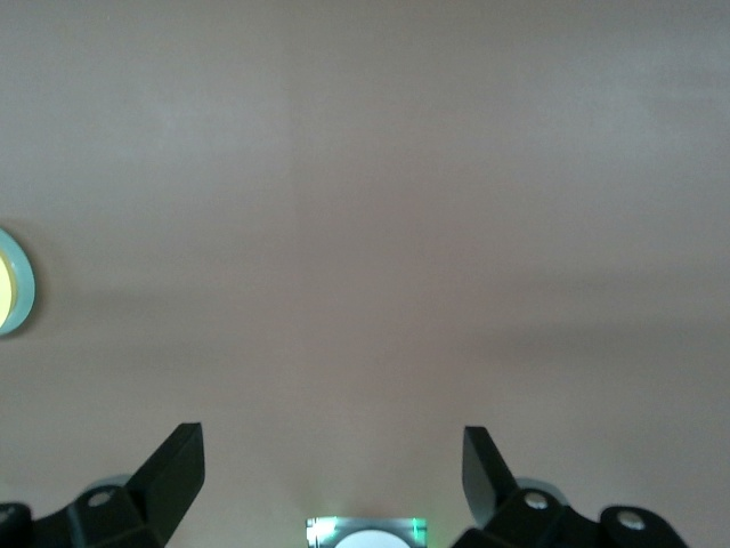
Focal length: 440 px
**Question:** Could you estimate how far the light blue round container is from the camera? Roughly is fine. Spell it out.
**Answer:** Sixty-two centimetres.

